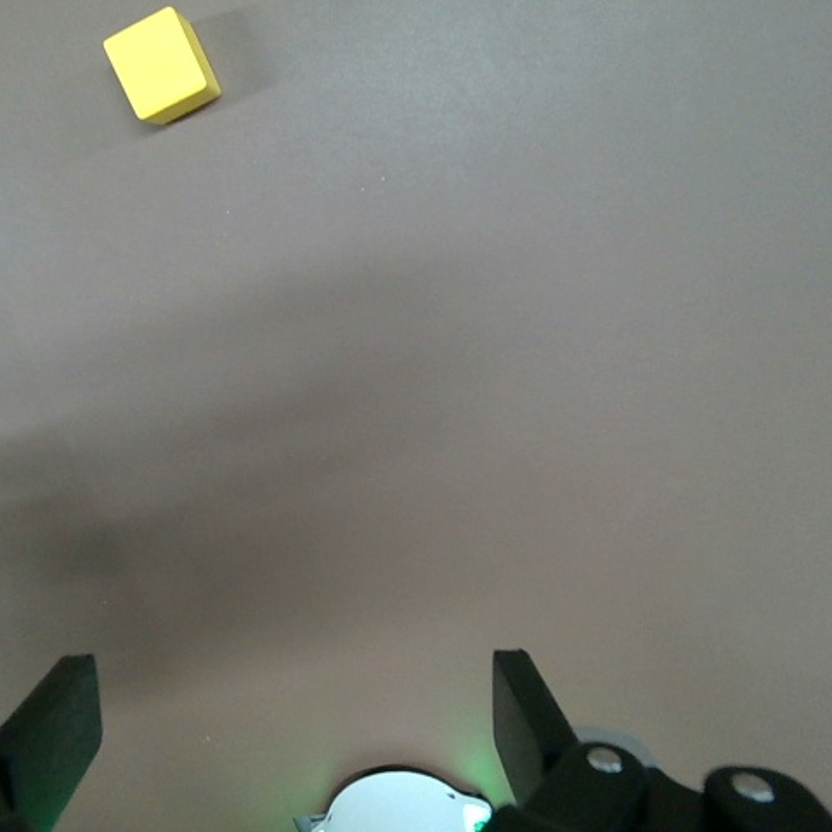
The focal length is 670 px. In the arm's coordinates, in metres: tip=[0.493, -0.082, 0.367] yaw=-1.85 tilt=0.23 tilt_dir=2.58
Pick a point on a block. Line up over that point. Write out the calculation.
Block: pixel (162, 65)
Going straight down, the gripper lands at: (351, 338)
Offset right in the picture ≈ -0.116 m
Offset up in the picture ≈ 0.183 m
Picture right, in the arm's axes = (cos(yaw), sin(yaw)) = (cos(-1.85), sin(-1.85)) = (-0.276, -0.961)
Picture up, in the arm's axes = (-sin(yaw), cos(yaw)) = (0.961, -0.276)
Move = offset right × picture right + offset up × picture up = -0.116 × (-0.276, -0.961) + 0.183 × (0.961, -0.276) = (0.208, 0.061) m
Target = tip + move = (0.493, -0.082) + (0.208, 0.061) = (0.701, -0.021) m
Distance to move = √(0.208² + 0.061²) = 0.217 m
Lined up before moving (within 0.02 m)? 0.217 ≥ 0.02, so no
